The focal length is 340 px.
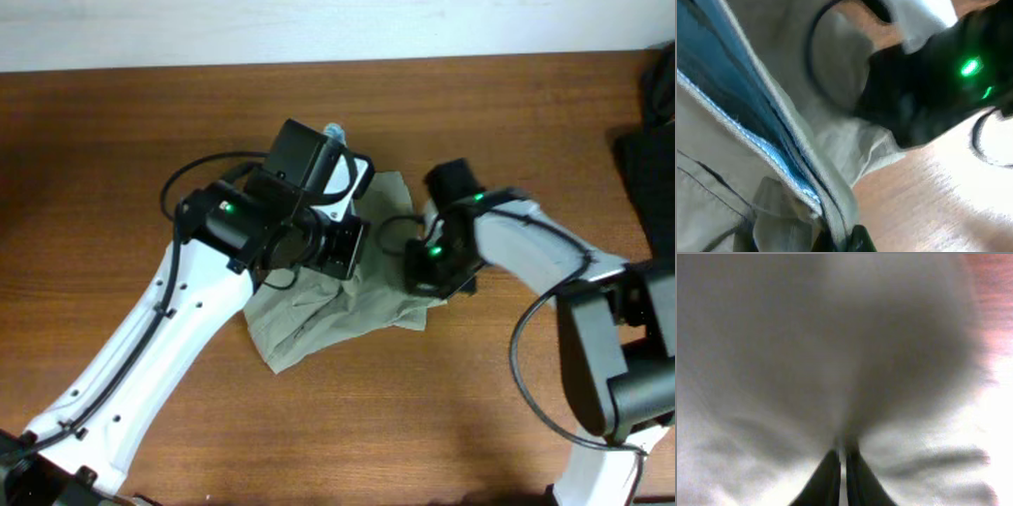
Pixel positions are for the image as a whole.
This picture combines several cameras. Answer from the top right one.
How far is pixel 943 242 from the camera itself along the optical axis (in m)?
0.34

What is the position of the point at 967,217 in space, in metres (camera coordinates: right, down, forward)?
(0.130, 0.097, 0.352)

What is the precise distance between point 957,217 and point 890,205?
7.7 cm

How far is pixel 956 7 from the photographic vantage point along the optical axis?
0.35 meters

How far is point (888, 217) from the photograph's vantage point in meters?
0.33

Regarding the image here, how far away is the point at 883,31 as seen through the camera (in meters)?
0.30

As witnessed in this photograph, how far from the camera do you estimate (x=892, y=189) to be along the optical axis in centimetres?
33.1

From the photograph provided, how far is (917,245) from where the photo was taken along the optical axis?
0.34 metres

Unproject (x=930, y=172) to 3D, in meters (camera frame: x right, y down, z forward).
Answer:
(0.087, 0.047, 0.342)

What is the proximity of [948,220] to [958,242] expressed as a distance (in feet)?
0.09

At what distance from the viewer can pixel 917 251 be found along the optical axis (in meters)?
0.34

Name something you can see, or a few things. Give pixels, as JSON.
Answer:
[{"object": "green light", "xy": [967, 67]}, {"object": "light blue inner band", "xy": [723, 74]}]

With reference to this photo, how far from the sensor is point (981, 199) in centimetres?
35.7
